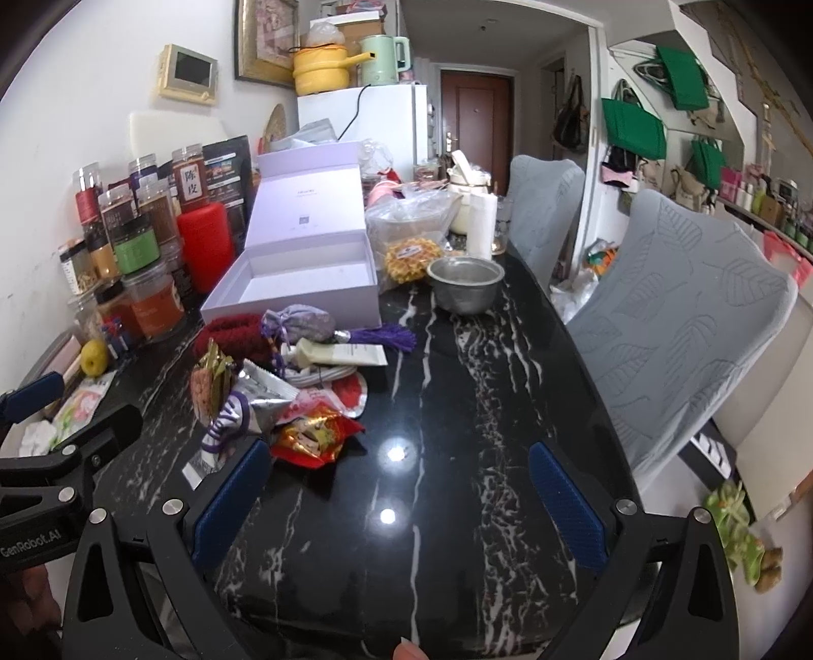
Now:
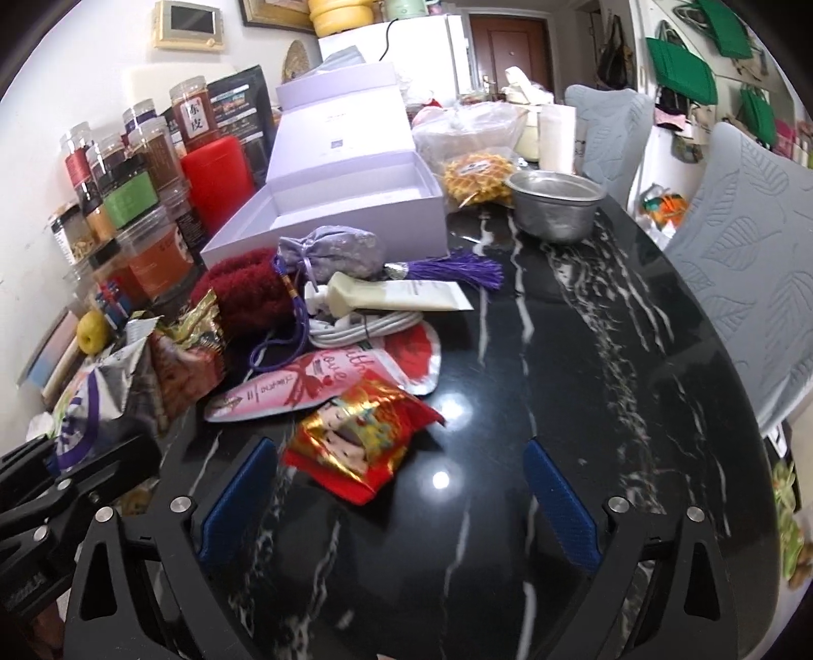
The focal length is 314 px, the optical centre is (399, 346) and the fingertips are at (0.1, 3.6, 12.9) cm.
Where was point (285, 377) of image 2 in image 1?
[268, 404]
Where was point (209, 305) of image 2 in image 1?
[220, 357]
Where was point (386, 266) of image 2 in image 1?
[335, 333]
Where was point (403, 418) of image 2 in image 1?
[341, 428]
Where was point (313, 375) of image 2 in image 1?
[286, 404]
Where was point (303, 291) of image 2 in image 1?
[280, 348]
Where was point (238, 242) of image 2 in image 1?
[230, 306]
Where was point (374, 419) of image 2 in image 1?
[324, 426]
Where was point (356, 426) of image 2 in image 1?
[314, 430]
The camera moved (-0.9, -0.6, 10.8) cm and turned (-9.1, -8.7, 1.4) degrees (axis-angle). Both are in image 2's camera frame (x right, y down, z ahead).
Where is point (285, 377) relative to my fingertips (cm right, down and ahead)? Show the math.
In image 1: (268, 404)
Lens distortion: too large to triangulate
Depth by eye ≈ 18.0 cm
Right of the camera ≈ -6.9 cm
Down from the camera ≈ 1.9 cm
Offset = (right, down, depth) − fingertips = (-6.9, 1.9, 18.0) − (0.1, 3.6, 12.9) = (-7.0, -1.7, 5.1) cm
Is that point where the fingertips would close? no
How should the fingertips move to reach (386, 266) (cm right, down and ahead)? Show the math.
In image 1: (335, 333)
Lens distortion: too large to triangulate
Depth by eye ≈ 22.9 cm
Right of the camera ≈ -1.0 cm
Down from the camera ≈ -6.0 cm
Offset = (right, down, depth) − fingertips = (-1.0, -6.0, 22.9) − (0.1, 3.6, 12.9) = (-1.1, -9.6, 10.0) cm
Is that point where the fingertips would close? no
